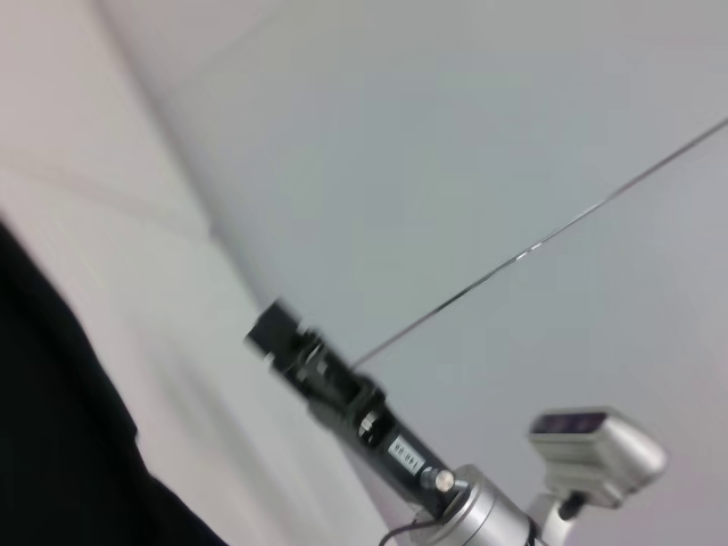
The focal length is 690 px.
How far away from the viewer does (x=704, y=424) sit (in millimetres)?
624

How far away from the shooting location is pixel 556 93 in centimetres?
65.2

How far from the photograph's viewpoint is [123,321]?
0.470 metres

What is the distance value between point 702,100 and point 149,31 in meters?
0.552

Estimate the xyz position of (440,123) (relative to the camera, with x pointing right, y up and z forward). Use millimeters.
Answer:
(82, 149, 674)

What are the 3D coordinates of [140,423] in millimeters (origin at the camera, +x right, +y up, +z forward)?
(-126, -87, 409)

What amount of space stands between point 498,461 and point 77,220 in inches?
16.89

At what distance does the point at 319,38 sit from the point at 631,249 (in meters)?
0.366

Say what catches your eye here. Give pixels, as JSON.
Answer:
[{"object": "shirt", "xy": [57, 432]}]

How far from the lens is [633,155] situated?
2.092ft

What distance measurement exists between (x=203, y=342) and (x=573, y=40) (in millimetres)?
434

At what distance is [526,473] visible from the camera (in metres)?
0.656

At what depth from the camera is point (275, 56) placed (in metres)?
0.712

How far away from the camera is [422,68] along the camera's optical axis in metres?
0.678

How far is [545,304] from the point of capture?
0.651 meters
